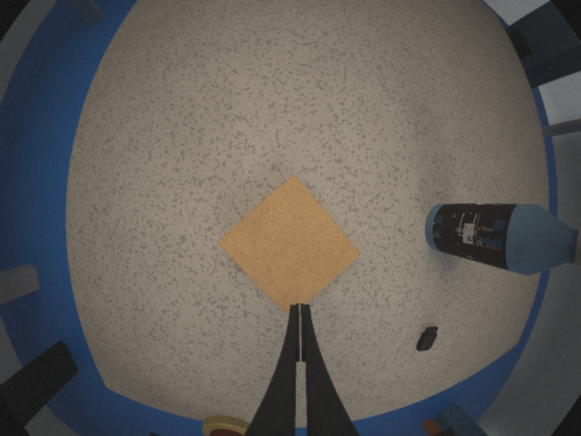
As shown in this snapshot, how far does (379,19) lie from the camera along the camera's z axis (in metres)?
0.207

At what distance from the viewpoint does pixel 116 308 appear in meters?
0.194

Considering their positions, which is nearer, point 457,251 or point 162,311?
point 457,251

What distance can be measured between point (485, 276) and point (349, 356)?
0.277 m

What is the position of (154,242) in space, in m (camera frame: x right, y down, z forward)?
(-0.149, 0.027, 0.197)

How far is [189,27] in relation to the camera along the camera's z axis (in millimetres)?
183

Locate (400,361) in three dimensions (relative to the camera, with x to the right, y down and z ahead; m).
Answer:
(0.167, 0.217, 0.238)

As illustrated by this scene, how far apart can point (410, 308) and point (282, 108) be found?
29.2cm

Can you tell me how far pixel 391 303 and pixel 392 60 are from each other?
0.328m

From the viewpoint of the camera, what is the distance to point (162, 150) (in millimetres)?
193

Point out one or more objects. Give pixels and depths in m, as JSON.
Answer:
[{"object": "box", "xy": [290, 245], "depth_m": 0.183}, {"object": "plug", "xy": [427, 339], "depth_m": 0.226}, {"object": "bottle", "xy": [504, 236], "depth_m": 0.111}]

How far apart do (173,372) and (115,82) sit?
1.354ft

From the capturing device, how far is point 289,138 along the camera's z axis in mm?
206

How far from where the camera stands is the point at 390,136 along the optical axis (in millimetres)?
217

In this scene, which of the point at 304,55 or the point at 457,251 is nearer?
the point at 457,251

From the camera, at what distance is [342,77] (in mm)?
207

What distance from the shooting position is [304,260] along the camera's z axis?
0.185m

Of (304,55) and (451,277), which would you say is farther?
(451,277)
